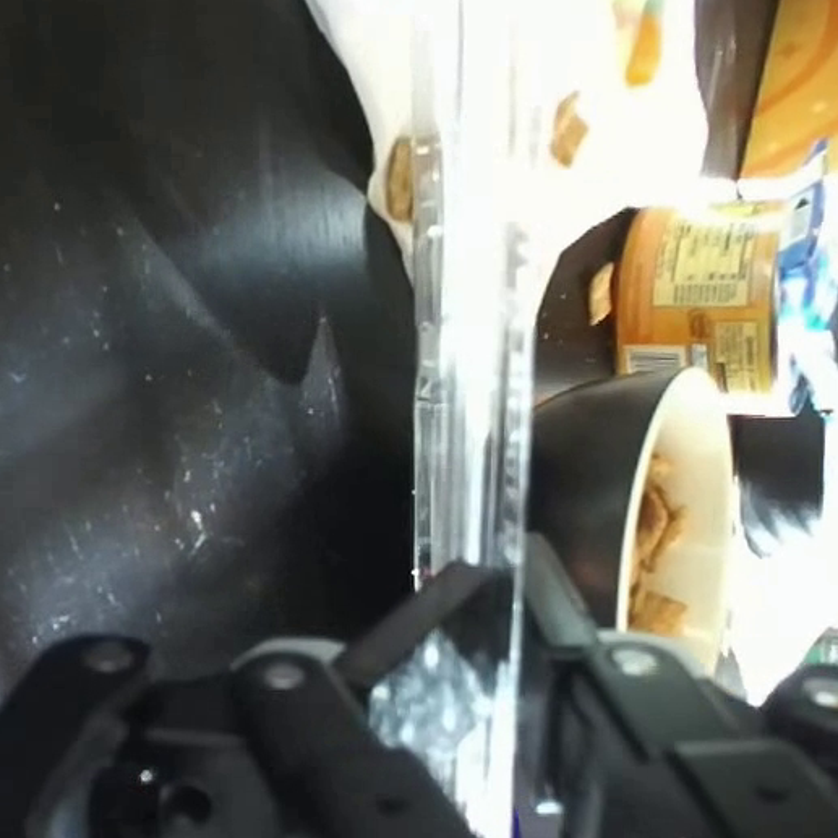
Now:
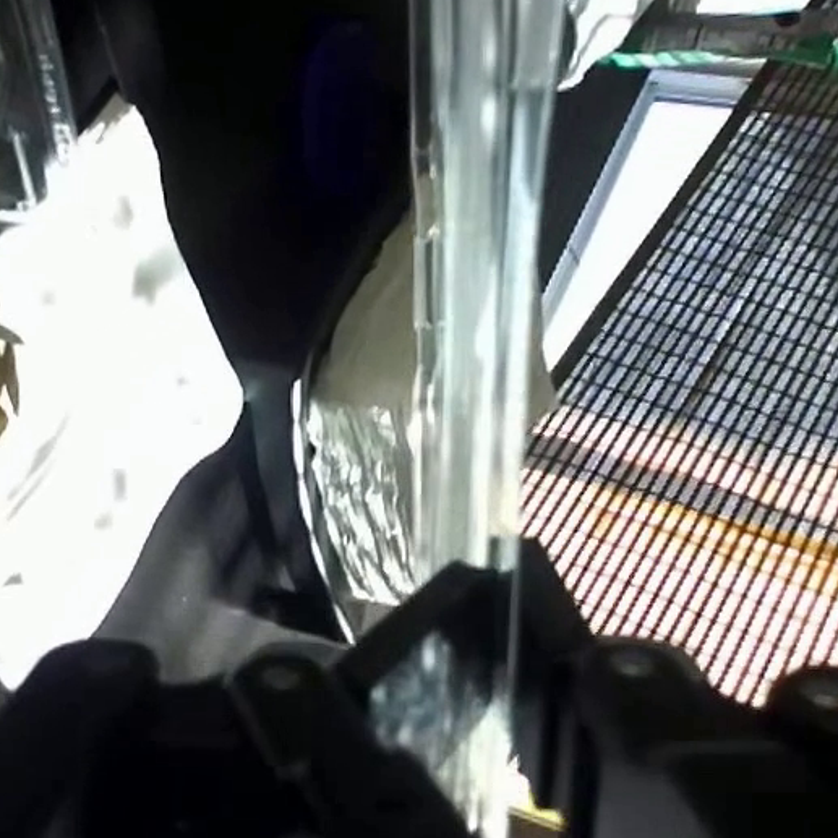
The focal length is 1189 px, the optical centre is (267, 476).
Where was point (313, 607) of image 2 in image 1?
out of view
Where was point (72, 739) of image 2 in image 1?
on the gripper
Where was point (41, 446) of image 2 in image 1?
out of view
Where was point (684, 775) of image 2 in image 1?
on the gripper
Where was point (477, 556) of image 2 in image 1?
moved
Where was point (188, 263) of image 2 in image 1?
out of view
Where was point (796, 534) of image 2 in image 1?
out of view
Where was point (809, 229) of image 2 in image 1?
out of view
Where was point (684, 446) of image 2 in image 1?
out of view
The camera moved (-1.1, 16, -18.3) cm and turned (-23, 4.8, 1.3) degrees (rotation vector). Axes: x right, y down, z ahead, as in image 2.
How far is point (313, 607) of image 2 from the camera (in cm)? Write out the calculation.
Match in image 1: out of view, so can't triangulate
Depth ≈ 66.0 cm
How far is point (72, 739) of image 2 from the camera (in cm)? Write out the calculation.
Match in image 1: it moves with the camera, so can't triangulate
Depth ≈ 11.0 cm
